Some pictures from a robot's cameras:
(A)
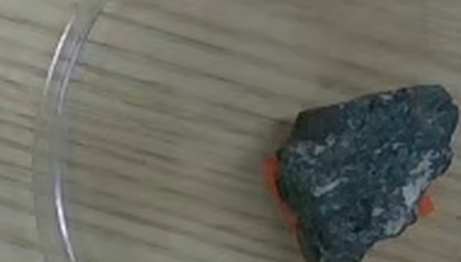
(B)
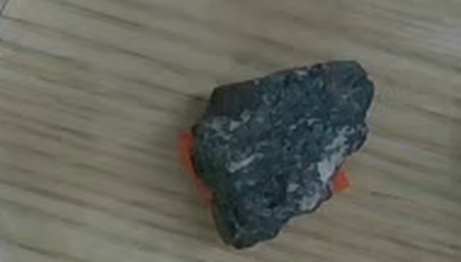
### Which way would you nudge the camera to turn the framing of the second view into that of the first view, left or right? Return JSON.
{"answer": "left"}

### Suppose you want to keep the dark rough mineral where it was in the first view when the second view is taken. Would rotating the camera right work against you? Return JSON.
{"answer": "yes"}

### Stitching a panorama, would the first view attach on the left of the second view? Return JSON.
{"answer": "yes"}

